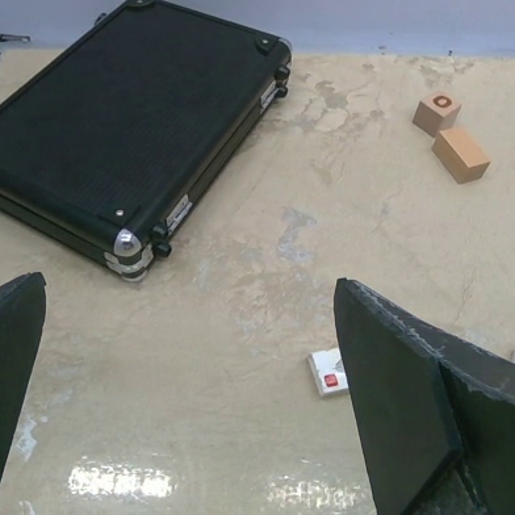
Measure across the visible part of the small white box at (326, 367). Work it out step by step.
Real size ≈ 2.9 cm
Endpoints: (322, 351), (334, 393)
Size in the image = √((334 - 322)² + (393 - 351)²) = 44 px
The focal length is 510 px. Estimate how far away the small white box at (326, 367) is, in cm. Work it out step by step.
Depth = focal length · real size / size in the image = 510 · 2.9 / 44 = 33.6 cm
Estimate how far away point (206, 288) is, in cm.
42.6
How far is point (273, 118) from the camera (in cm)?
54.5
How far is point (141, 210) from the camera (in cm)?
39.8
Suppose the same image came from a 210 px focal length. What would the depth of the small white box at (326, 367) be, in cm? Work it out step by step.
Depth = focal length · real size / size in the image = 210 · 2.9 / 44 = 13.8 cm
